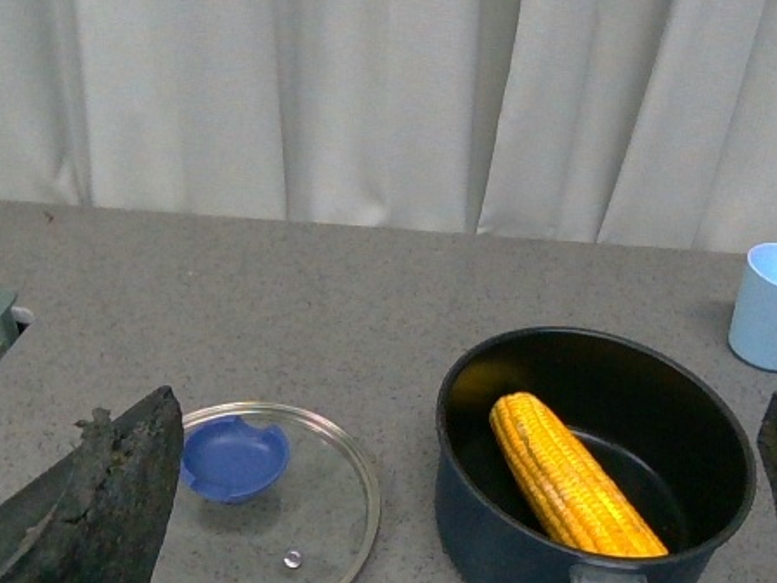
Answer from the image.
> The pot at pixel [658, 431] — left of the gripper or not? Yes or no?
No
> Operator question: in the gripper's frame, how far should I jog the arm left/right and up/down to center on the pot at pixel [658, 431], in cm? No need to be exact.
right 15, down 23
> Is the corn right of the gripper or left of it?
right
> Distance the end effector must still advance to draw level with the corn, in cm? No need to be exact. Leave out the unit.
17
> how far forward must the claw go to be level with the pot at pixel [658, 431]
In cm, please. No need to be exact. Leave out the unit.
25
